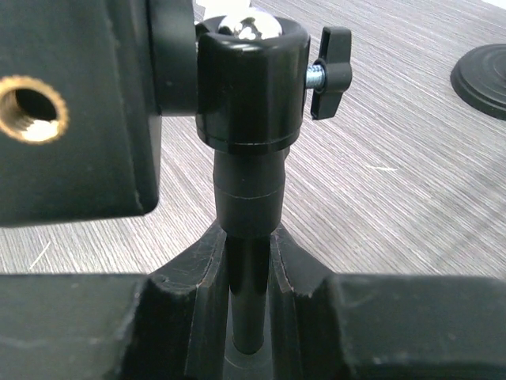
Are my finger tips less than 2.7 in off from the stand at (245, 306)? Yep
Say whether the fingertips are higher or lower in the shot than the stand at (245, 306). Higher
